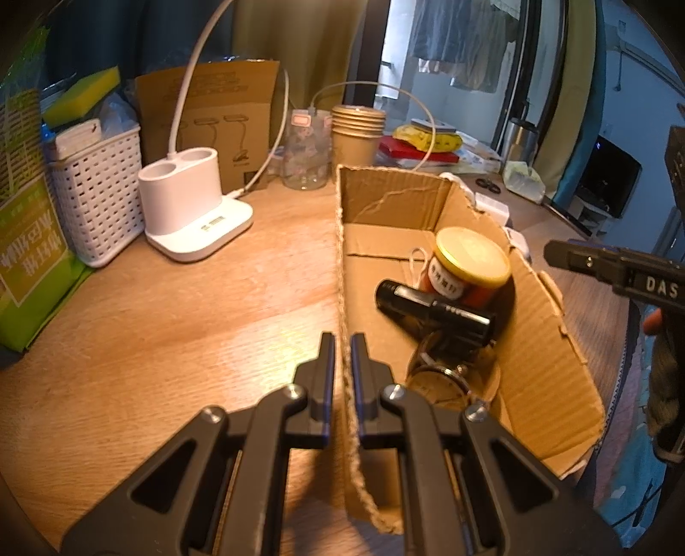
**Question:** Does point (x=218, y=402) lie farther from the camera than point (x=401, y=433)?
**Answer:** Yep.

**Question:** For this image, determine the depth of point (x=354, y=149). Report lengths in centimetres.
**Answer:** 31.2

**Question:** From the camera's point of view, how much farther is point (x=544, y=160) than point (x=253, y=222)? Report lengths in centimetres.
**Answer:** 55.8

**Question:** How far does the camera sit from point (x=135, y=329)? Report lengths in centimetres.
**Answer:** 14.7

**Question:** what depth is point (x=380, y=271) at
Report lengths in centimetres.
**Answer:** 22.3

**Question:** Taking depth into account, what's the distance between point (x=380, y=271) and point (x=218, y=402)? Report lengths in centimetres.
**Answer:** 16.1

